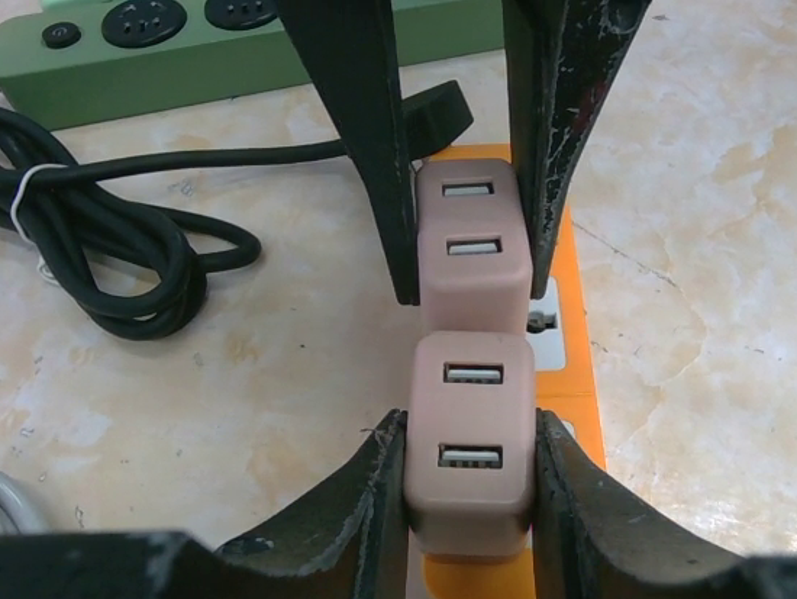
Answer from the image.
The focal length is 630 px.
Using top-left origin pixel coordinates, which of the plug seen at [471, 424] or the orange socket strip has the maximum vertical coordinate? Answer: The orange socket strip
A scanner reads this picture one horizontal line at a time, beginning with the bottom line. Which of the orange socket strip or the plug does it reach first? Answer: The orange socket strip
